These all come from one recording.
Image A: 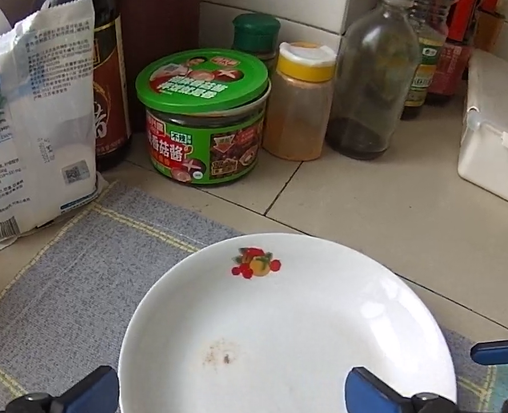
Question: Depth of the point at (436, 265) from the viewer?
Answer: I'd say 0.305 m.

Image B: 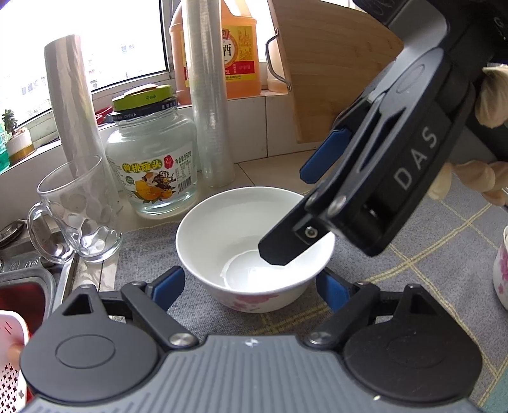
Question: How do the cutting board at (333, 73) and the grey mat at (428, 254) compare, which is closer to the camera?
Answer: It's the grey mat.

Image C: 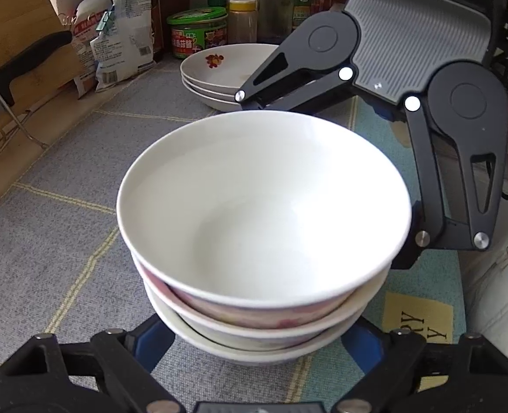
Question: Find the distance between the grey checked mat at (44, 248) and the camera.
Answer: Looks like 0.215 m.

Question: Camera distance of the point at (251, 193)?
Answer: It's 0.162 m away.

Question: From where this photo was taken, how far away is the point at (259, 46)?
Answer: 0.425 m or so.

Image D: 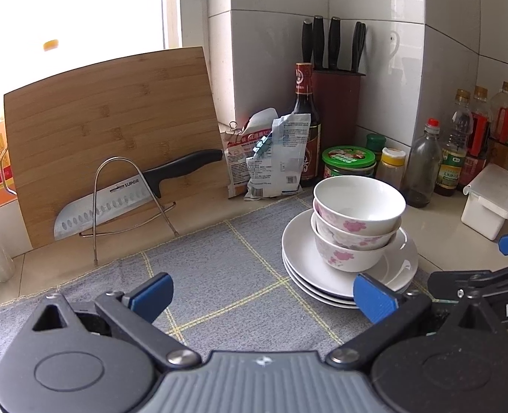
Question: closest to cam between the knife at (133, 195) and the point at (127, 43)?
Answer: Going with the knife at (133, 195).

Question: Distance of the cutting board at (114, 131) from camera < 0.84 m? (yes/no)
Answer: Yes.

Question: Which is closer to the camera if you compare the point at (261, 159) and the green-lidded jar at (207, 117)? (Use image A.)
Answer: The green-lidded jar at (207, 117), by the look of it.

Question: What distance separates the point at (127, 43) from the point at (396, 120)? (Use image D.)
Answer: 0.610 m or so.

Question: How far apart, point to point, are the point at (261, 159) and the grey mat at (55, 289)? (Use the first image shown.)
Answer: I'd say 0.205 m.

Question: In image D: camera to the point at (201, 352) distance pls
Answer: It's about 0.264 m away.

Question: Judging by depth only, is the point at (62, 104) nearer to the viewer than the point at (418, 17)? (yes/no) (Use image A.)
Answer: Yes.

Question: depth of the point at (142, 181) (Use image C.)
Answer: I'd say 0.126 m.

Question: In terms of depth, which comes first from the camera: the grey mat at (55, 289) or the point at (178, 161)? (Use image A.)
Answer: Closer: the grey mat at (55, 289)

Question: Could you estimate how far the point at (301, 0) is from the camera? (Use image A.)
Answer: It's 0.348 m away.

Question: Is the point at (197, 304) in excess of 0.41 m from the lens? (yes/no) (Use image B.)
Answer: No.

